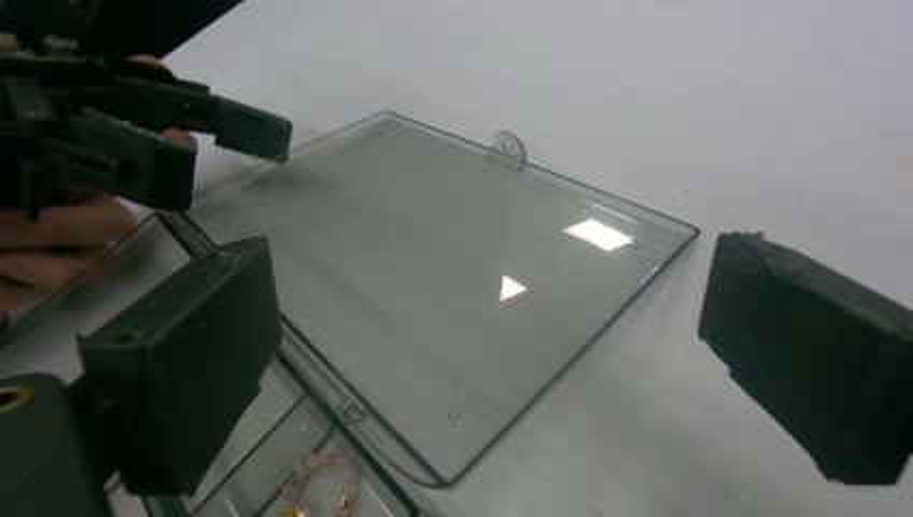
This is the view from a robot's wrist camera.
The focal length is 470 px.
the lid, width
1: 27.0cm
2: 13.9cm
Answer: 2: 13.9cm
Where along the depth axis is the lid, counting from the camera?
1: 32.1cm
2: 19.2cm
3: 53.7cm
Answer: 2: 19.2cm
